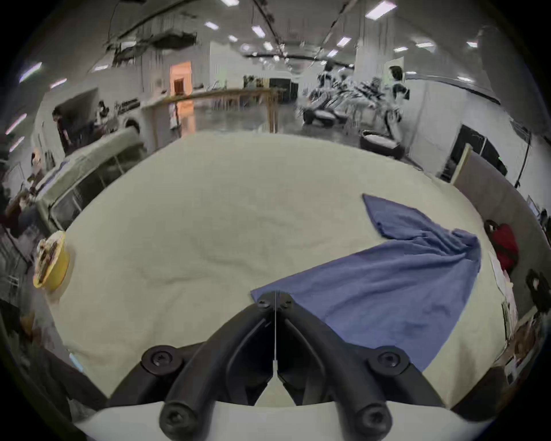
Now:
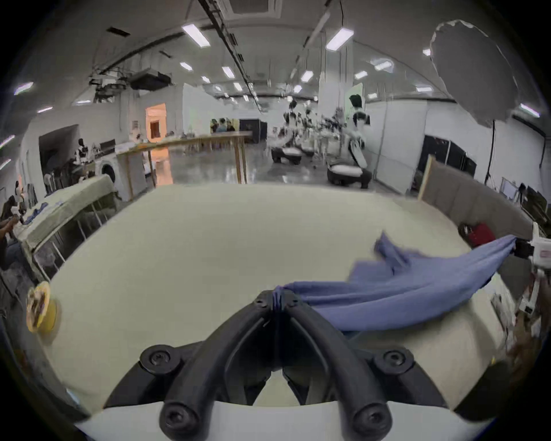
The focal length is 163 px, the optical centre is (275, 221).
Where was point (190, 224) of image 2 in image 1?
[231, 167]
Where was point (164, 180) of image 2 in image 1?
[188, 134]
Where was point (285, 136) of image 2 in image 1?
[319, 98]
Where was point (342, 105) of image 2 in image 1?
[380, 76]
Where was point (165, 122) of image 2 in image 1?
[190, 80]
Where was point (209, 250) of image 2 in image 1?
[256, 192]
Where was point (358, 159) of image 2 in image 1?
[393, 132]
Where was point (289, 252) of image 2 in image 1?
[342, 203]
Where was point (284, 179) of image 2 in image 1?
[315, 138]
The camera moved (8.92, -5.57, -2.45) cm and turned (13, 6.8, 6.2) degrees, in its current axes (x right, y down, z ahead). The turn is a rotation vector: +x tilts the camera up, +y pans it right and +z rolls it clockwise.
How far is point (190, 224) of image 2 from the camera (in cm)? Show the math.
Same point in image 1: (231, 167)
Lens distortion: too large to triangulate
Depth ≈ 55.3 cm
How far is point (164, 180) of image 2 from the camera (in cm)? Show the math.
Same point in image 1: (188, 134)
Lens distortion: too large to triangulate
Depth ≈ 266.1 cm
